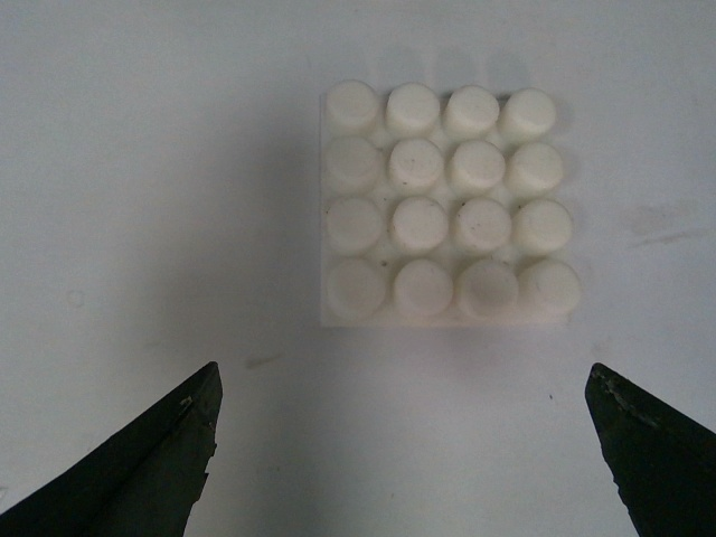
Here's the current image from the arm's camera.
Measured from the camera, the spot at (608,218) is 24 centimeters away.
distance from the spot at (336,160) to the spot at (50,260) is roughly 15 centimeters
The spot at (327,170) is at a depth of 23 centimeters.
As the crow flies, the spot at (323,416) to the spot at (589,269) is 16 centimeters.
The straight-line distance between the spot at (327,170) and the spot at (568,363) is 16 centimeters.
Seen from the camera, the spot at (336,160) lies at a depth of 22 centimeters.
